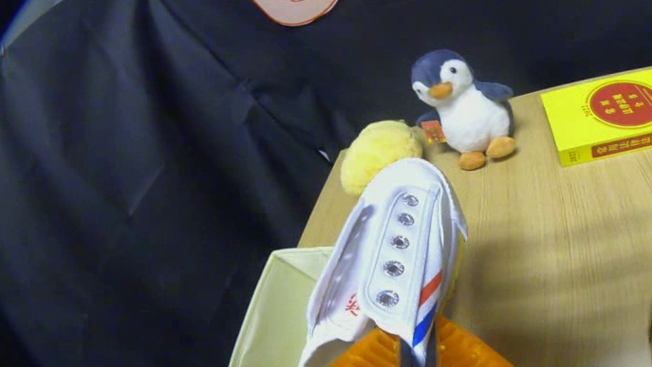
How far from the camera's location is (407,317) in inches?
4.49

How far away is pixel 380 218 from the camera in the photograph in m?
0.152

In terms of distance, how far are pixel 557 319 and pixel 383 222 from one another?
0.931 feet

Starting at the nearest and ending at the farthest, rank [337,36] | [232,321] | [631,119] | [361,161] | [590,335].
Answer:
[590,335], [631,119], [361,161], [337,36], [232,321]

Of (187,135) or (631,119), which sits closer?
(631,119)

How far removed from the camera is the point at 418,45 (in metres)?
0.661

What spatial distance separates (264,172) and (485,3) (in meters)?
0.883

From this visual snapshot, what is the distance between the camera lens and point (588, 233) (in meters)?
0.277

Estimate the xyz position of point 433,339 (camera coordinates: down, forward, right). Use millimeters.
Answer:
(71, 103, 38)

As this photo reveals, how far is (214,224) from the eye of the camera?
37.20 inches

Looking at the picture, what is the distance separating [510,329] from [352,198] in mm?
449

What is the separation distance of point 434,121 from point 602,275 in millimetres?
399

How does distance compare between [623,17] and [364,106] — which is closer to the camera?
[623,17]

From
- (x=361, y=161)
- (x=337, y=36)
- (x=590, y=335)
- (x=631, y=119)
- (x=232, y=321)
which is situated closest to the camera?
(x=590, y=335)

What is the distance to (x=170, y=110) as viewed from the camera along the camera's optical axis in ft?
2.967

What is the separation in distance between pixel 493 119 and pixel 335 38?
0.514 metres

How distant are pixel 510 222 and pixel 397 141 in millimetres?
257

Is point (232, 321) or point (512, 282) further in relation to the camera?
point (232, 321)

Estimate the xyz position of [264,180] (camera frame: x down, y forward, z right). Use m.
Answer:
(-0.012, 1.088, -0.220)

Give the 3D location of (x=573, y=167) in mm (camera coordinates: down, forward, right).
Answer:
(-30, 351, 358)

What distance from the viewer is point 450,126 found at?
486mm

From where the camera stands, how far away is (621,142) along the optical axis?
0.943ft

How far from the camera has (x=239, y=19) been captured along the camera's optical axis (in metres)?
0.804
